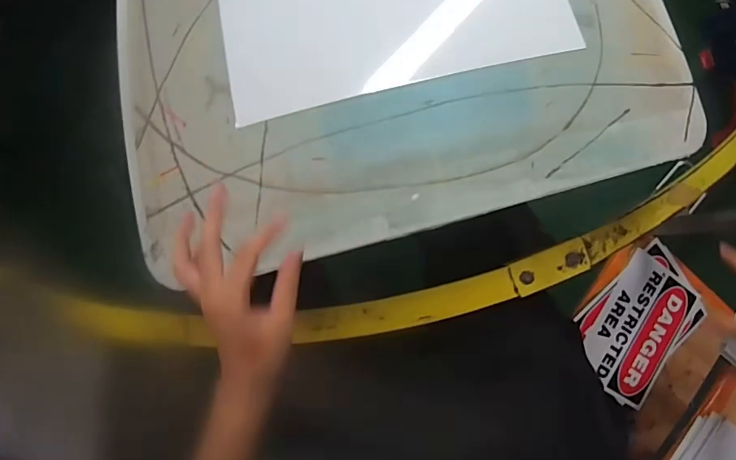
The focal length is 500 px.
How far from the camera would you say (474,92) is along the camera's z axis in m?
0.45

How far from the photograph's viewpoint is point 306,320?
592 mm

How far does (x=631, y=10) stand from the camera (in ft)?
1.47

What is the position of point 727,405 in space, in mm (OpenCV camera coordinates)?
(474, 251, 517)

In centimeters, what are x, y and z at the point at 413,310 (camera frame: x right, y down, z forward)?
(5.2, 9.4, 57.8)

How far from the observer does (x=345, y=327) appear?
23.01 inches

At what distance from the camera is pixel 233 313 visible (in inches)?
13.22

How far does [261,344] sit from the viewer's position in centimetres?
33.4

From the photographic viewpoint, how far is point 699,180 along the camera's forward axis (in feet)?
1.93

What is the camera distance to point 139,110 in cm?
45.7

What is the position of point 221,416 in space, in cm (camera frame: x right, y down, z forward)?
(-11.1, 13.7, 34.2)

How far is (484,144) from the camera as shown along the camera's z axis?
1.474 ft
